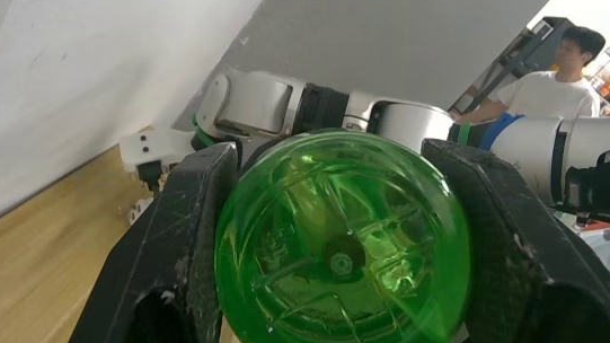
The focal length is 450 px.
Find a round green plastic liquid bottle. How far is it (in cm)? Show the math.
Position in the image: (342, 239)
Opposite edges: (215, 259), (468, 259)
Span in the image = 468 - 215 = 253 px
Actual span ≈ 4.2 cm
Distance from the camera = focal length · actual span / span in the image = 450 · 4.2 / 253 = 7.5 cm
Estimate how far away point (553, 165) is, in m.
0.292
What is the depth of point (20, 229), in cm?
38.1
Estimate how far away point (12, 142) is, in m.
0.294
